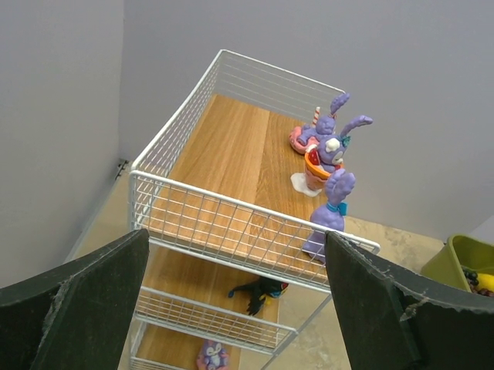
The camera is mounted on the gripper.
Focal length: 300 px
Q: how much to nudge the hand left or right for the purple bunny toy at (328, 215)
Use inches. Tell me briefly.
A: It's 2.9 inches right.
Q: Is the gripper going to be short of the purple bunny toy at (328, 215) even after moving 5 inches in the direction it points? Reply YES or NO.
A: NO
